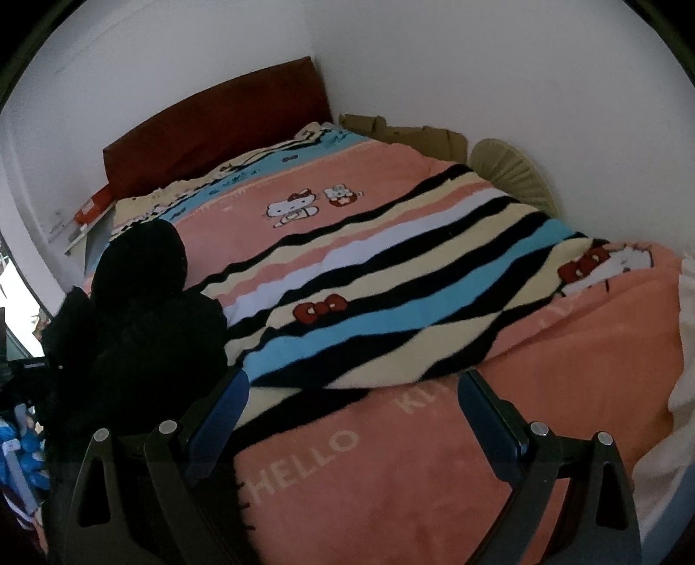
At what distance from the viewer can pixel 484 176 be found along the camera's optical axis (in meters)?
0.56

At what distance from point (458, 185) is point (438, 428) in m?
0.48

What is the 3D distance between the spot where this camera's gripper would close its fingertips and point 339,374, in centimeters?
13.1

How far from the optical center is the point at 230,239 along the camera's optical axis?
2.053 ft

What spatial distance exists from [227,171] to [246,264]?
3.170 ft

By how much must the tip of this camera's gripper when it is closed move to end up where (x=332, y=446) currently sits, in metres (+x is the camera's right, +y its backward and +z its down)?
(-0.019, -0.074, 0.091)

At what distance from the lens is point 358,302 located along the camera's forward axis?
1.178ft

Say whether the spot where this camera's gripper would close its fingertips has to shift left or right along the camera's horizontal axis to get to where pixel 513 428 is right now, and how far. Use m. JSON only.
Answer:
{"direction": "right", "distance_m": 0.050}

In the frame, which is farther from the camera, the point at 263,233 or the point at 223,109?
the point at 223,109

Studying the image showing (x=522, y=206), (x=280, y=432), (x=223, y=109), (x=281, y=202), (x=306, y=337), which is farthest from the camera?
(x=223, y=109)

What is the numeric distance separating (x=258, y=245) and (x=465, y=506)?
58.4 cm

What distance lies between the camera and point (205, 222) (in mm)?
759

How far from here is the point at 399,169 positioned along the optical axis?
68.0cm

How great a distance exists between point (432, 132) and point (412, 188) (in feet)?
0.91

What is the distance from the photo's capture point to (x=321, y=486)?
0.17m

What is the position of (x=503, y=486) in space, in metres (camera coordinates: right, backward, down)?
(0.119, -0.148, 0.151)

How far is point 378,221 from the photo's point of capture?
20.10 inches

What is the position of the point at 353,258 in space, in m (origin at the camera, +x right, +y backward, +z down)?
(0.000, -0.439, -0.062)

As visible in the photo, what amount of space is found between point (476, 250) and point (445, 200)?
157 mm

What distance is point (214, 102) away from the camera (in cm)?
108.9

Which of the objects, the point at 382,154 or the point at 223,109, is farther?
the point at 223,109

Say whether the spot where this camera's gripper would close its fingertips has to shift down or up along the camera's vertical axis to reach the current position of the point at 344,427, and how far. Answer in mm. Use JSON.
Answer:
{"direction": "down", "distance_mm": 81}

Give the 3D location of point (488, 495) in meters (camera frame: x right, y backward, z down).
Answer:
(0.105, -0.147, 0.155)

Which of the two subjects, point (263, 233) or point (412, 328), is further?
point (263, 233)

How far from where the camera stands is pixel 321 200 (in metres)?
0.66

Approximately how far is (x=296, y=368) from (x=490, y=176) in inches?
23.62

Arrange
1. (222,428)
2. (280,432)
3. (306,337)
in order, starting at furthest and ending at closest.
(306,337)
(280,432)
(222,428)
